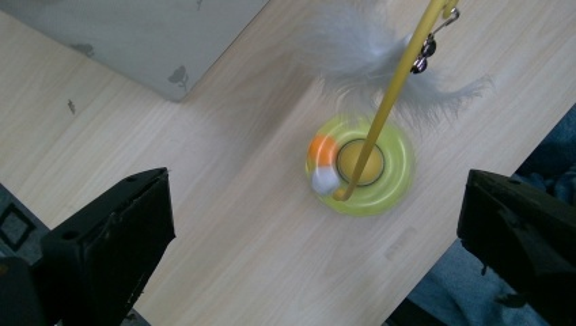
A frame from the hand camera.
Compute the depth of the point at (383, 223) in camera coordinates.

~0.284 metres

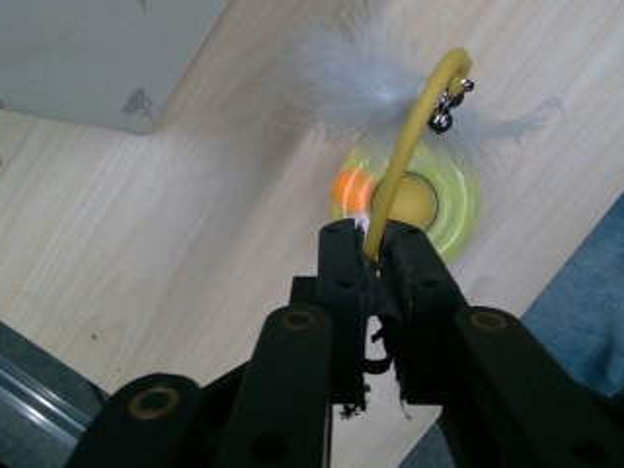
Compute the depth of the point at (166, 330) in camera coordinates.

~0.327 metres

